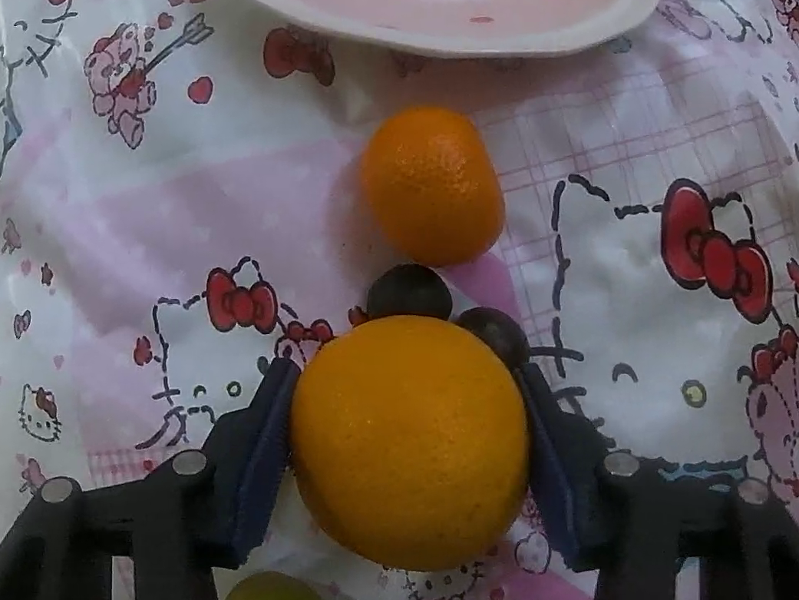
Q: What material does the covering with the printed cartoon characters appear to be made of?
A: Thin, glossy plastic or vinyl
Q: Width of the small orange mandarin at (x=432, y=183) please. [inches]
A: Roughly 1.3 inches.
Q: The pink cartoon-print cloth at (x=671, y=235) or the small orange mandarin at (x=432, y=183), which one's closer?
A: It looks like the small orange mandarin is nearer.
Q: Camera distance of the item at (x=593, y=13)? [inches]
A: It's 5.8 inches away.
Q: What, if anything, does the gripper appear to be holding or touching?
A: A large, round orange fruit
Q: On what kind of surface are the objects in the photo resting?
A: The objects are resting on a pale pink and white covering printed with cartoon cats, bears and red bows.
